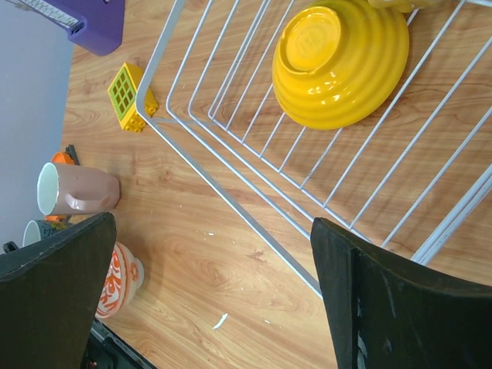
Q1. left or right: which way must the pinkish cup located at (x=74, y=189) be moved to line up with the gripper? Answer in JSON.
A1. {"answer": "right"}

Q2. To get the plain yellow bowl located at (x=337, y=59) onto the pinkish cup located at (x=74, y=189), is the required image direction down or up? Answer in JSON.
A2. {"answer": "down"}

Q3. Seen from the wrist camera, is moving the plain yellow bowl located at (x=337, y=59) toward the pinkish cup located at (x=74, y=189) a move to the right or to the left? Answer in JSON.
A3. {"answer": "left"}

